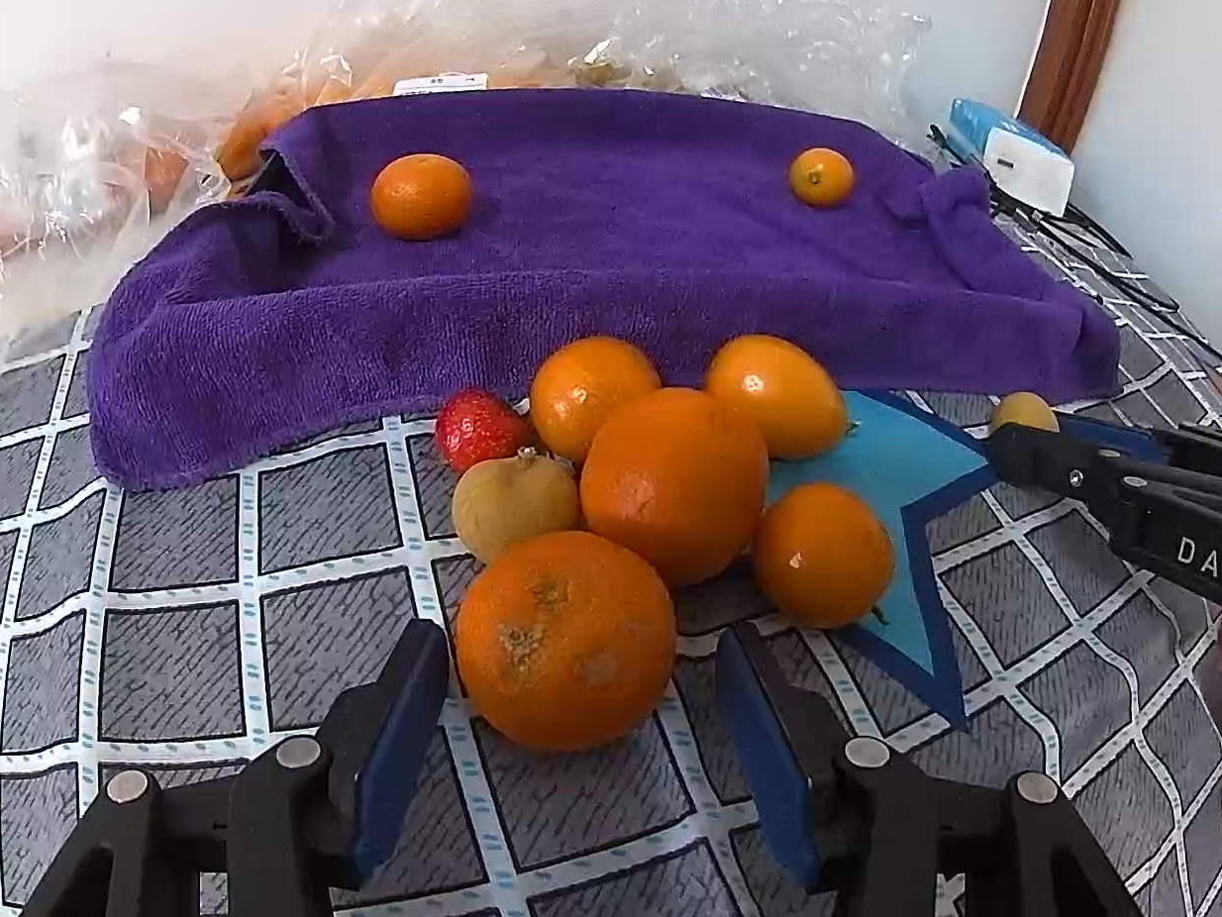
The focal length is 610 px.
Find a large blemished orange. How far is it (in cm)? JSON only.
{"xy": [563, 637], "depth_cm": 9.6}
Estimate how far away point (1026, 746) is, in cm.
10.9
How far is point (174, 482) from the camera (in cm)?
13.9
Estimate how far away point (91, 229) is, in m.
0.19
